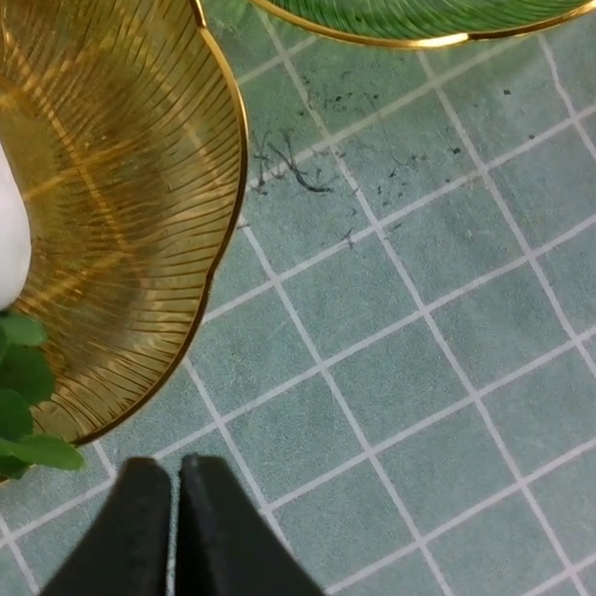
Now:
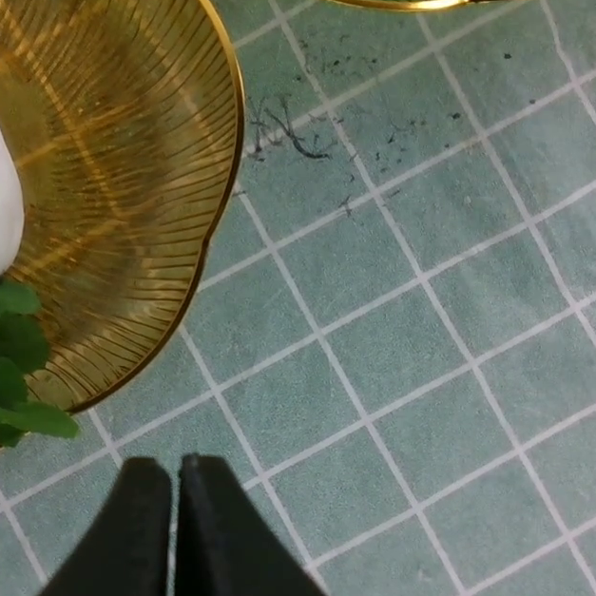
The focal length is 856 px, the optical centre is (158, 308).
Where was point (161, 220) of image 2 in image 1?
[165, 252]
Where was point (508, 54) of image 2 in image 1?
[507, 90]
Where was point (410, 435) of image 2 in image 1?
[413, 468]
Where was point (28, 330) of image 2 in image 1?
[35, 362]
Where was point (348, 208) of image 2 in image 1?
[350, 241]
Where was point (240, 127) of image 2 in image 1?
[243, 161]
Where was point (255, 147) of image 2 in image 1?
[258, 181]
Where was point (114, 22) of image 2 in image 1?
[120, 58]
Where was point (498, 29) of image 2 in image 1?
[497, 66]
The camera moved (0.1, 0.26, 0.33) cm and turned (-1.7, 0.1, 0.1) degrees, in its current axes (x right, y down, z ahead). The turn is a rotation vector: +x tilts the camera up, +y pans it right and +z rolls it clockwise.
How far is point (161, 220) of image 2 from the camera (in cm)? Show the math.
In image 1: (165, 252)
Lens distortion: small
Without the rotation = (165, 252) rotated by (1.7, -0.1, -0.1) degrees = (163, 226)
Parallax in y = 226 − 220 = 6 px, too small to triangulate
Estimated depth ≈ 33.4 cm
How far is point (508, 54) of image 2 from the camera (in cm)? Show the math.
In image 1: (507, 90)
Lens distortion: small
Without the rotation = (507, 90) rotated by (1.7, -0.1, -0.1) degrees = (508, 62)
Parallax in y = 62 − 54 = 8 px, too small to triangulate
Estimated depth ≈ 34.8 cm
